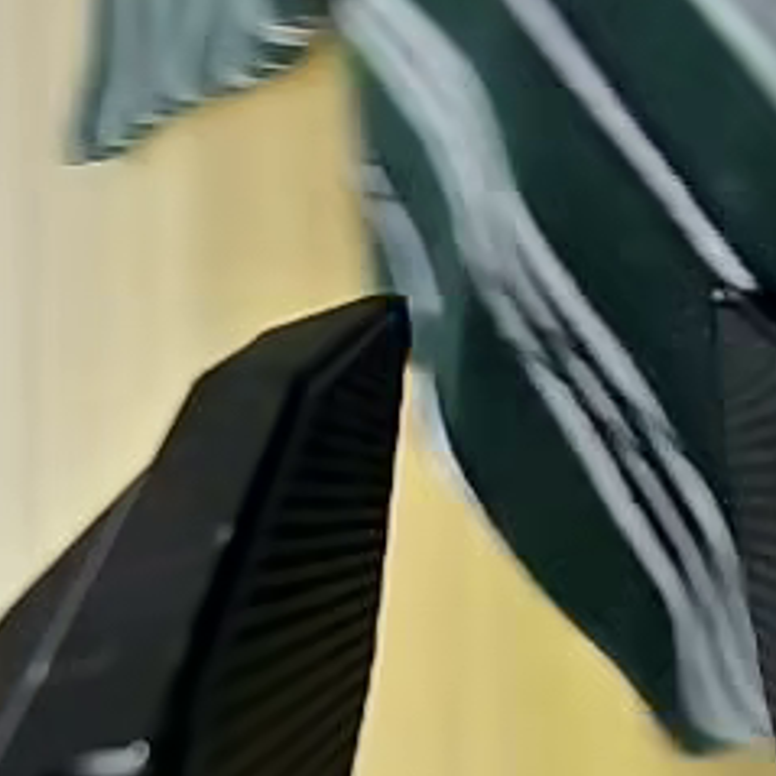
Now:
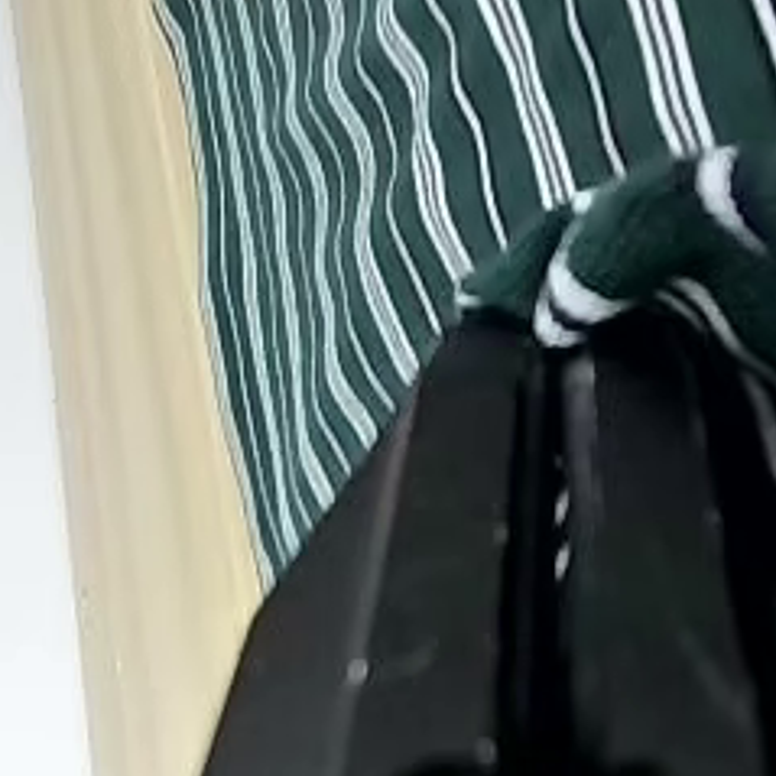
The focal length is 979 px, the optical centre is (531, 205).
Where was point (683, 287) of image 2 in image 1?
moved
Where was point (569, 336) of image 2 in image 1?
moved
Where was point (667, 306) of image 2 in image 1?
moved
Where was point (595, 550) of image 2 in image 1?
on the gripper
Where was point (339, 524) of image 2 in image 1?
on the gripper
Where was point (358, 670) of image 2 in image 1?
on the gripper
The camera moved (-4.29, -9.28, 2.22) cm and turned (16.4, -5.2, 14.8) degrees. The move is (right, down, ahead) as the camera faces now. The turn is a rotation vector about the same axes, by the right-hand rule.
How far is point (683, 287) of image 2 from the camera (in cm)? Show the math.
Match in image 1: it moved, so can't triangulate
Depth ≈ 7.5 cm
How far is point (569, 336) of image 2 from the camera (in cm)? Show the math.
Match in image 1: it moved, so can't triangulate
Depth ≈ 7.5 cm
